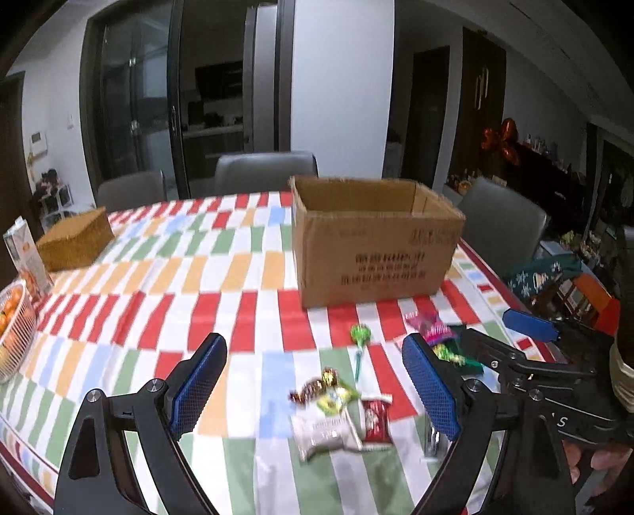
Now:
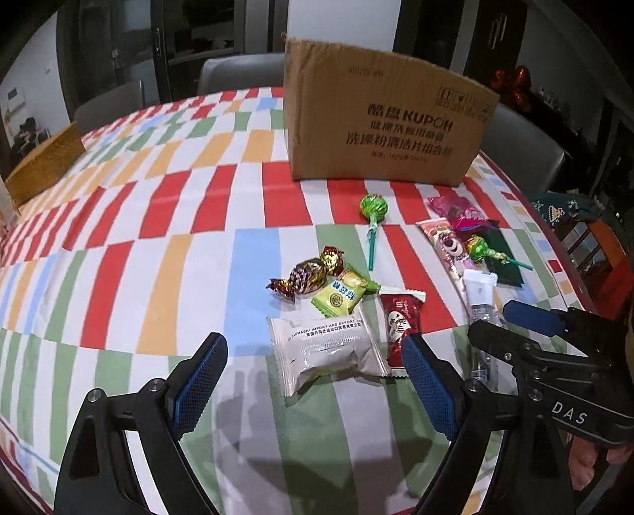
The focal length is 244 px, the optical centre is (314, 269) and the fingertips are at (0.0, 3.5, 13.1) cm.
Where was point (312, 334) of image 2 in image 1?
[316, 425]
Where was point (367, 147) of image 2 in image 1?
[357, 284]
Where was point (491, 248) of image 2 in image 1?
[452, 352]
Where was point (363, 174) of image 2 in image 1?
[355, 300]
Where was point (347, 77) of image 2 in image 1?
[339, 239]
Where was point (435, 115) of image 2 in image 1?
[409, 251]
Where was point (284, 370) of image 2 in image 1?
[299, 446]
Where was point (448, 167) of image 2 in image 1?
[425, 283]
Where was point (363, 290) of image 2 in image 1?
[349, 397]
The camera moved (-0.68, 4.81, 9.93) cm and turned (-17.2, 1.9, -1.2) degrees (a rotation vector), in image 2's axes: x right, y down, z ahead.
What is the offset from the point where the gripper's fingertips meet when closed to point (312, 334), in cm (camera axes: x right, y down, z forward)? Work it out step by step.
Match in image 1: (316, 425)
Lens distortion: too large to triangulate
Depth by eye ≈ 12.5 cm
Right of the camera = (x − centre x) × depth ÷ focal length = (312 − 314) × 12.5 ÷ 244 = -0.1 cm
Down from the camera = (y − centre y) × depth ÷ focal length = (334 − 269) × 12.5 ÷ 244 = 3.3 cm
Offset = (right, down, depth) − fingertips = (-0.1, 3.3, 12.5) − (0.0, 3.5, 13.1) = (-0.1, -0.2, -0.6) cm
Between the fingers? yes
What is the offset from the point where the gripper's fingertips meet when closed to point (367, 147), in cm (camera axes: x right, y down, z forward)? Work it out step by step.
Match in image 1: (357, 284)
Lens distortion: too large to triangulate
Depth by eye ≈ 22.5 cm
Right of the camera ≈ 5.5 cm
Down from the camera ≈ -12.6 cm
Offset = (right, down, depth) − fingertips = (5.5, -12.6, 22.5) − (0.0, 3.5, 13.1) = (5.5, -16.1, 9.4) cm
Between the fingers? no
